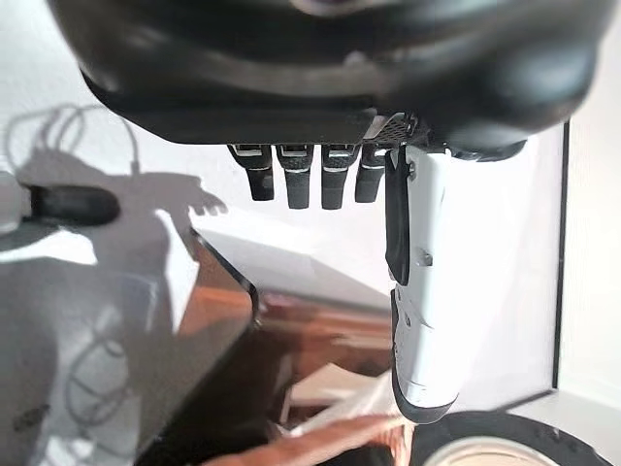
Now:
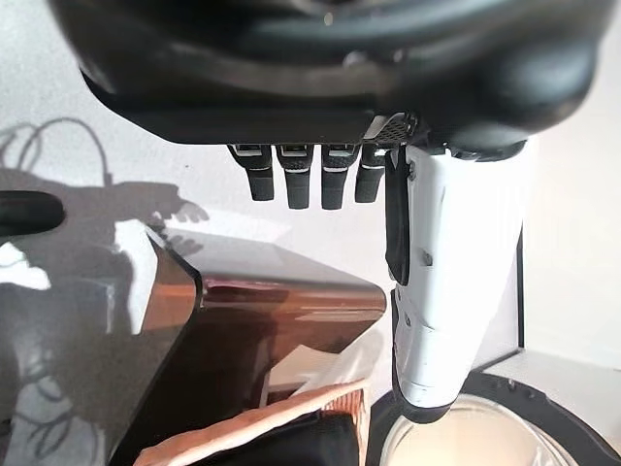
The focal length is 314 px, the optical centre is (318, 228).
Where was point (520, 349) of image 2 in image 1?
[553, 389]
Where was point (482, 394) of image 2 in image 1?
[522, 441]
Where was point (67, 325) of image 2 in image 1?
[111, 319]
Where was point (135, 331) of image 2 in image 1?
[173, 331]
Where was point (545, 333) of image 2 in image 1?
[582, 375]
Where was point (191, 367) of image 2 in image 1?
[234, 379]
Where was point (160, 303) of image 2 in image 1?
[198, 305]
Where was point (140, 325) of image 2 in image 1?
[178, 326]
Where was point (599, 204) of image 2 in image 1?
out of view
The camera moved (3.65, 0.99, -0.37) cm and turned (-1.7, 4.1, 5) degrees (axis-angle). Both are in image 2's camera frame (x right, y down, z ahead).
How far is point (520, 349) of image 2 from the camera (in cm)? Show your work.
In image 1: (553, 389)
Lens distortion: small
Without the rotation = (553, 389) rotated by (1.7, -4.1, -5) degrees = (529, 351)
Parallax in x = 529 - 520 = 9 px, too small to triangulate
Depth ≈ 146.8 cm
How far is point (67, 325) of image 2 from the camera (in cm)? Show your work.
In image 1: (111, 319)
Lens distortion: small
Without the rotation = (111, 319) rotated by (1.7, -4.1, -5) degrees = (88, 333)
Parallax in x = 88 - 67 = 21 px
Pixels from centre = 88 - 318 = -230 px
Depth = (focal length · move right - pixels from centre · move ahead) / parallax = (314 · 3.65 - (-230) · (-0.37)) / 21 = (1146.1 - 85.1) / 21 = 1061 / 21 = 50.5 cm
